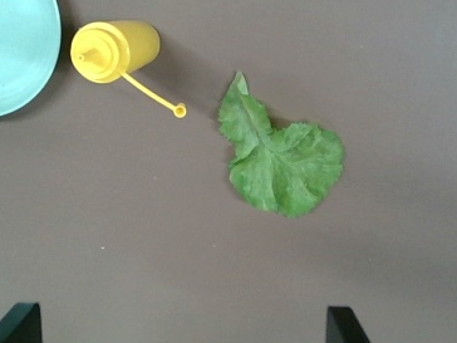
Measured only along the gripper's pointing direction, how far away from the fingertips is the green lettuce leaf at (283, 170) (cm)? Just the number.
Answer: 36.7
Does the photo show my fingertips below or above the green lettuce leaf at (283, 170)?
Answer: below
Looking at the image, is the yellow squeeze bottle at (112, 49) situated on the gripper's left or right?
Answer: left
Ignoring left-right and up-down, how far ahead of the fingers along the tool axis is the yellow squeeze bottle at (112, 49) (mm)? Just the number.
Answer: 221
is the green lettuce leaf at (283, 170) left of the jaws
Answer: no
